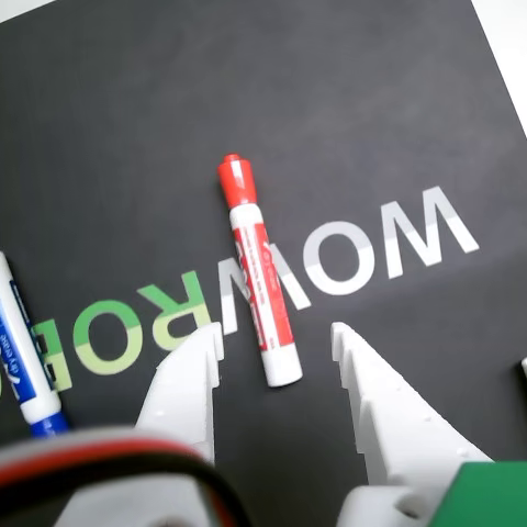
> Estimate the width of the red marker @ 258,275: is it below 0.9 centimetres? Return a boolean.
False
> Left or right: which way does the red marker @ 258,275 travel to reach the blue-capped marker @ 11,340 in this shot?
Left.
